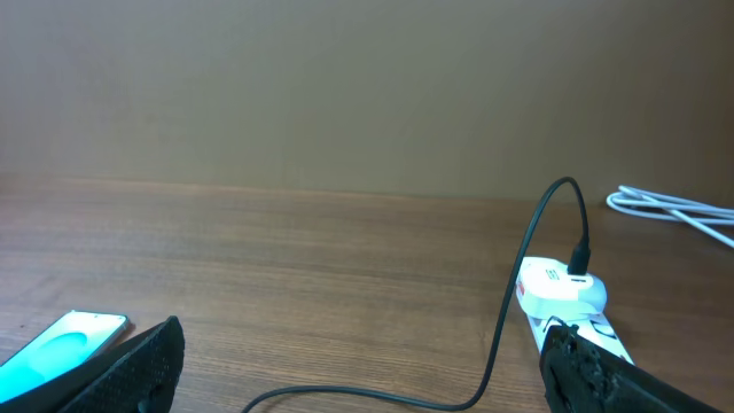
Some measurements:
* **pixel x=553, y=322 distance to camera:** 32.4 cm
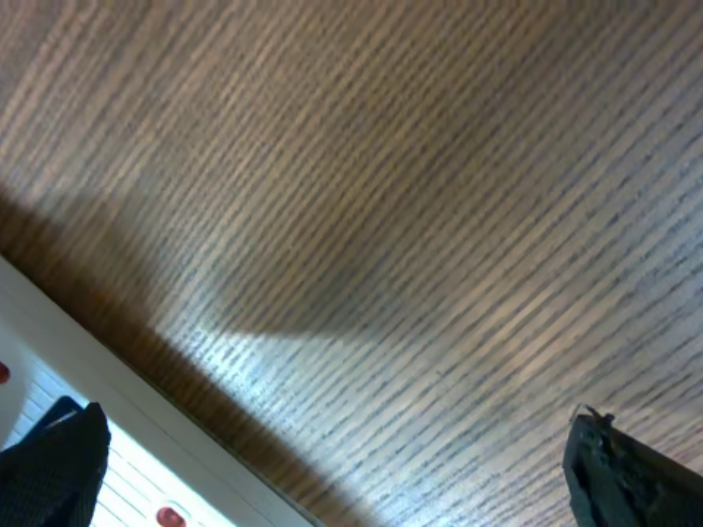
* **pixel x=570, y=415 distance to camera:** 11.2 cm
